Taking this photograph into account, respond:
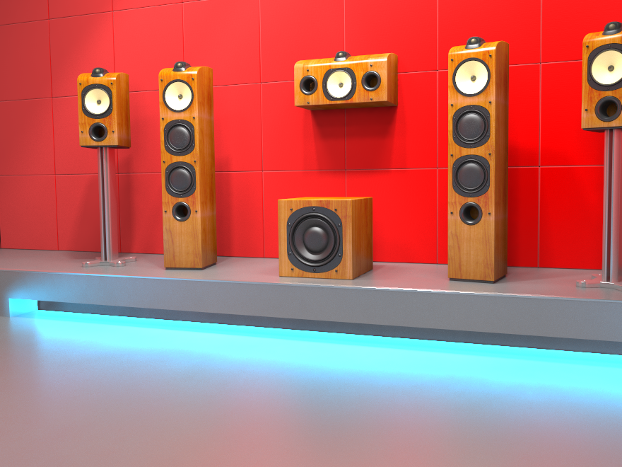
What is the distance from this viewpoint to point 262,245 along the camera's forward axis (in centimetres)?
363

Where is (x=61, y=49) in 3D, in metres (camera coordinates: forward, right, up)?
(4.03, -1.60, 1.18)

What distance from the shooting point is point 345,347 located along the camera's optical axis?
2633 millimetres

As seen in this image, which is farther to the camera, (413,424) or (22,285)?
(22,285)

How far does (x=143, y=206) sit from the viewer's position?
391cm

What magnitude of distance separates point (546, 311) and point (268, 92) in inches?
77.3

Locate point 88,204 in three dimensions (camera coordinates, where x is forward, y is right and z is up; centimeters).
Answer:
(406, -143, 19)

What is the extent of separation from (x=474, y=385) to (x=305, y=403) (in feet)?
1.94

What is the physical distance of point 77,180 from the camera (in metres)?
4.07

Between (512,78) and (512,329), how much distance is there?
4.35 feet

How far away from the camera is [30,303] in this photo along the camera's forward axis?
3.44 meters

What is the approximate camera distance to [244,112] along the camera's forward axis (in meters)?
3.60

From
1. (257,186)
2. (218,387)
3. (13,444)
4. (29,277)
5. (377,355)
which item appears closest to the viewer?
(13,444)

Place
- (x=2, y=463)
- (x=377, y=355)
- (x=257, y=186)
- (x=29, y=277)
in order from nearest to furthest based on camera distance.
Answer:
(x=2, y=463) → (x=377, y=355) → (x=29, y=277) → (x=257, y=186)

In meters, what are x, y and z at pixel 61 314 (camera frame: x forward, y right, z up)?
(3.37, -1.33, -0.43)

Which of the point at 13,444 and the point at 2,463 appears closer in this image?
the point at 2,463

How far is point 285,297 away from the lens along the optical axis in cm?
274

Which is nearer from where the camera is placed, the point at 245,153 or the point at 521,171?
the point at 521,171

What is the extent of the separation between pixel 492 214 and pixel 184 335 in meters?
1.47

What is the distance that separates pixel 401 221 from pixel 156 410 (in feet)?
5.87

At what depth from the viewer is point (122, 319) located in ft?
10.6

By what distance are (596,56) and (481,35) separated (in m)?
0.77

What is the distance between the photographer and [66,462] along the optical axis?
5.25 ft
